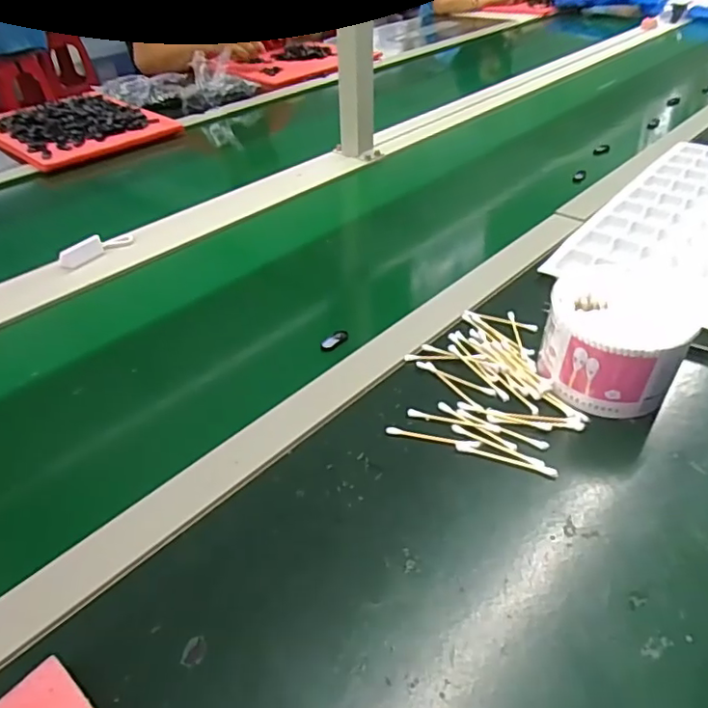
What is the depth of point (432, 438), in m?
0.445
